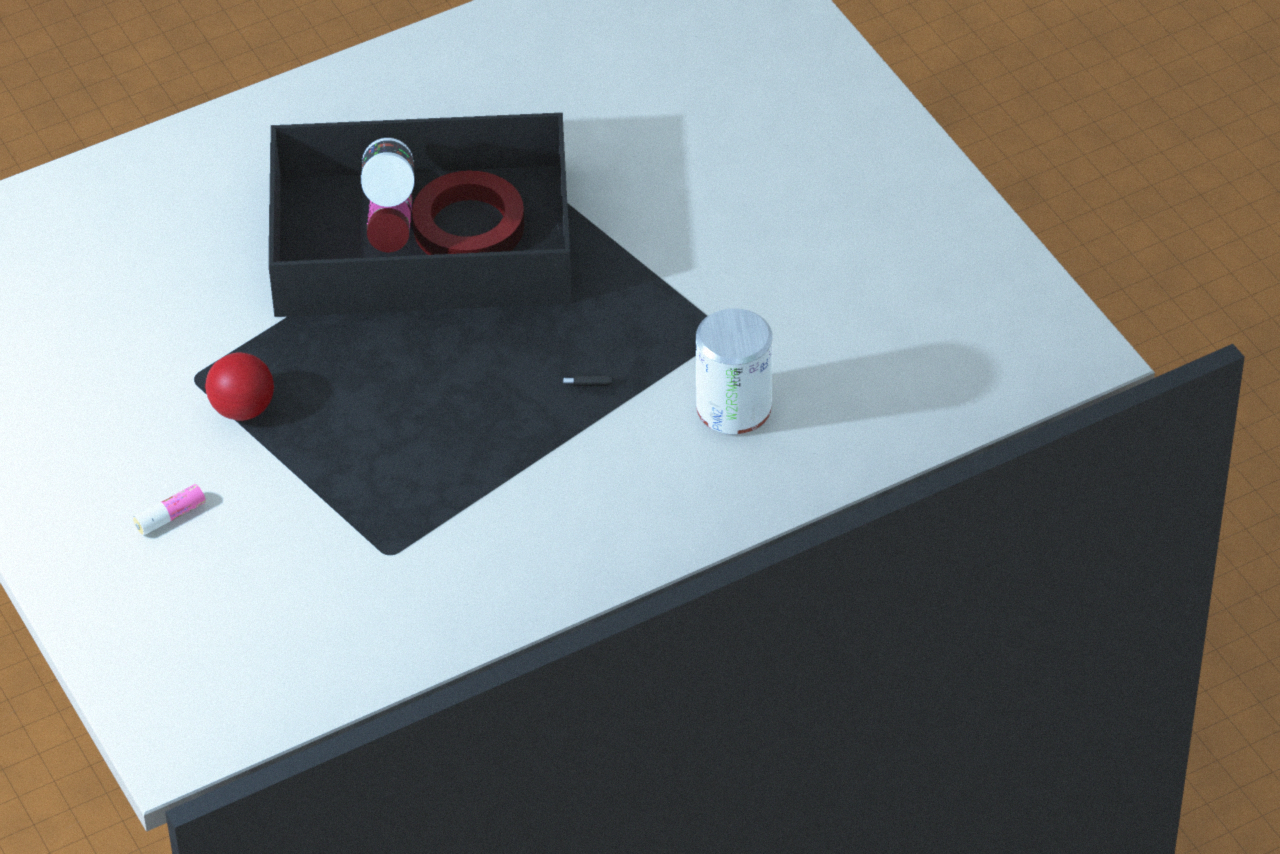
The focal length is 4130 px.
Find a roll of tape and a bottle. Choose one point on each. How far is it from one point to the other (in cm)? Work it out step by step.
Roll of tape: pixel (463, 191), depth: about 424.9 cm
Bottle: pixel (387, 172), depth: about 409.2 cm
Gap across the image: about 6.9 cm
Depth gap = 424.9 - 409.2 = 15.7 cm
Distance = sqrt(gap across the image^2 + depth gap^2) = sqrt(6.9^2 + 15.7^2) = 17.1 cm
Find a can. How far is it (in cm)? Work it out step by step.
Position in the image: (734, 371)
Opposite edges: (734, 308), (734, 434)
Apparent size = 434 - 308 = 126 px
True size: about 12.6 cm
Distance from the camera = focal length * true size / apparent size = 4130 * 12.6 / 126 = 413.0 cm
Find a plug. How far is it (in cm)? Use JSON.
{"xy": [589, 380], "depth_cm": 408.1}
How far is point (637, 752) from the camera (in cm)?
386.3
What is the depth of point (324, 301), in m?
4.143
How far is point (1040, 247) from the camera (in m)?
4.208
